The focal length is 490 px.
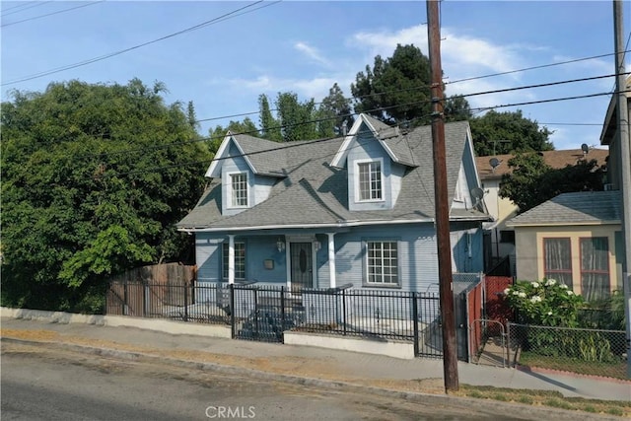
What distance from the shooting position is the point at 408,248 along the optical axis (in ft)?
50.1

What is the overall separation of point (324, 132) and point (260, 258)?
2994 cm

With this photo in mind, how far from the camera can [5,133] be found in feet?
73.6

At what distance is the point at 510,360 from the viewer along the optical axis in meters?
11.5

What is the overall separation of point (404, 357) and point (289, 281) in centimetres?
625

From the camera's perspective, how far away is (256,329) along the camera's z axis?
14445 mm

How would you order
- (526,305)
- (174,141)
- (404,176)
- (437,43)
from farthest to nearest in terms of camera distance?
(174,141) → (404,176) → (526,305) → (437,43)

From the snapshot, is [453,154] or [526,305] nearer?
[526,305]

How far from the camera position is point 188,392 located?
33.0ft

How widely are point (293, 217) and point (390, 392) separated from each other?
7.32 metres

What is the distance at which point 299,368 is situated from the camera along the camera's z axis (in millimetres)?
11445

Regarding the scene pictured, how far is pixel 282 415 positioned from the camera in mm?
8586

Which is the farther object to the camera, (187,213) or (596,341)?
(187,213)

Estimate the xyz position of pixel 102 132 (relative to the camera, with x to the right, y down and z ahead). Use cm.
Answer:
(-841, -307, 1930)

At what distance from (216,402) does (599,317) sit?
30.8 ft

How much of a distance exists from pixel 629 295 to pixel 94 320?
651 inches

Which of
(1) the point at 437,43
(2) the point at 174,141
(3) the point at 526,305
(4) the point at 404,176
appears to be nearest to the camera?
(1) the point at 437,43

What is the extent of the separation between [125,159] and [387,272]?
399 inches

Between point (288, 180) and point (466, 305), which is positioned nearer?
point (466, 305)

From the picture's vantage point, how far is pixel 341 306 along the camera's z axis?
1476cm

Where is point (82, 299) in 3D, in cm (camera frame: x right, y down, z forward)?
(-867, 330, 1822)

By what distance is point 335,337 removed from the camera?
42.3ft

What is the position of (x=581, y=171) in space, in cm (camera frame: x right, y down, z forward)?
(1153, -171, 2127)
